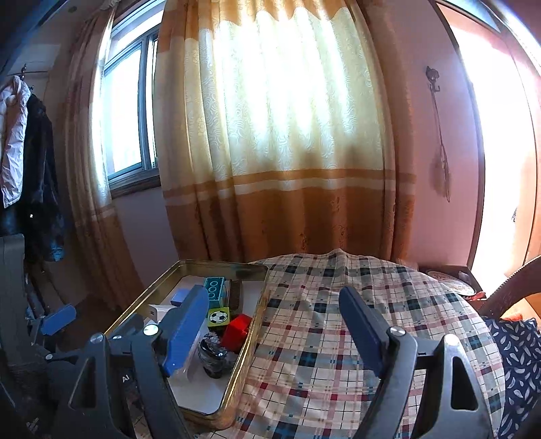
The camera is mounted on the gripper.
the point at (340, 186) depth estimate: 0.650 metres
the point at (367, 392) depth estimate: 0.164 metres
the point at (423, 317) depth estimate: 0.241 metres
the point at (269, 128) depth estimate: 0.639 metres
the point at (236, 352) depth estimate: 0.212 metres
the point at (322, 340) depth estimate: 0.258 metres
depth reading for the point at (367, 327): 0.076 metres
